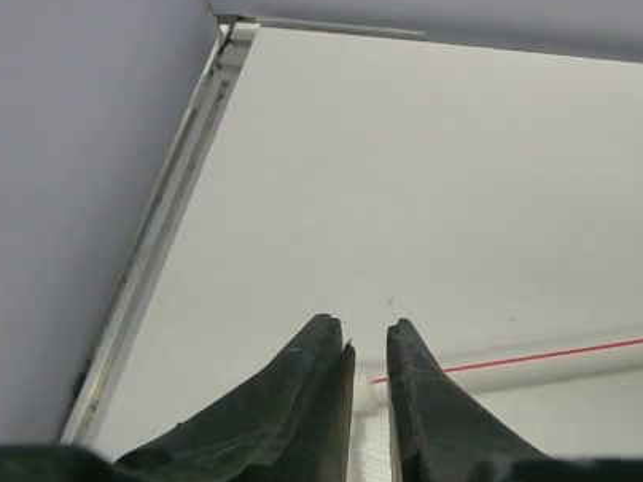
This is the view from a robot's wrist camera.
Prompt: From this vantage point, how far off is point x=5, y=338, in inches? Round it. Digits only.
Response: 20

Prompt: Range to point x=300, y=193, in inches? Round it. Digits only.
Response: 22

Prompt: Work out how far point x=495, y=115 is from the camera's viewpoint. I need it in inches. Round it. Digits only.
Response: 22

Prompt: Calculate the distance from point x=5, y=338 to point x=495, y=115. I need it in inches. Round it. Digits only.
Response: 16

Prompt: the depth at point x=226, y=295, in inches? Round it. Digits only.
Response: 21

